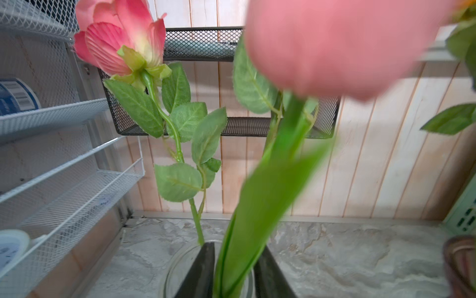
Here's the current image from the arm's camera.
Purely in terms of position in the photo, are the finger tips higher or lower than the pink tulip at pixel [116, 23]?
Lower.

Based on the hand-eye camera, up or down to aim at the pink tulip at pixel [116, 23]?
Up.

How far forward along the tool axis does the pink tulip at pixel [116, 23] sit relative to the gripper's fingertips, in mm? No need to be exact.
89 millimetres.

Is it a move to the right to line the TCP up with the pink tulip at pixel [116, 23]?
No.

